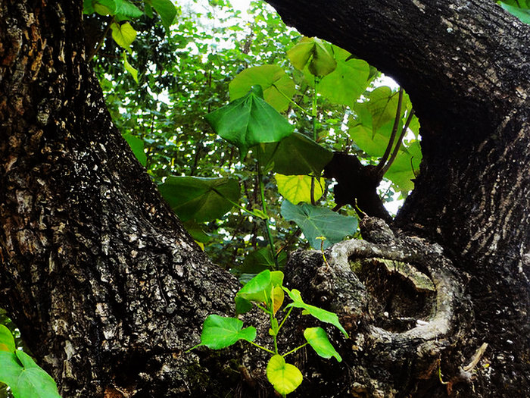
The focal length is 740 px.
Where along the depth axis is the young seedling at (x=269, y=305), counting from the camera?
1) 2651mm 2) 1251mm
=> 2
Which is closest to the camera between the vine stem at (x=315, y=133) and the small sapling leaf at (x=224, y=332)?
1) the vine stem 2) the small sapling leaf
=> 2
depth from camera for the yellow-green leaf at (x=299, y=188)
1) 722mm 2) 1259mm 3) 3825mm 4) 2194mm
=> 4
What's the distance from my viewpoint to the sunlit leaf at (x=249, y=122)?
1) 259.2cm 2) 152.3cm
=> 2
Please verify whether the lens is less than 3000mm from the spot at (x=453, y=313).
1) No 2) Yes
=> 2
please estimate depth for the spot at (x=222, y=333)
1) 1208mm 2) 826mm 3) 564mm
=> 1
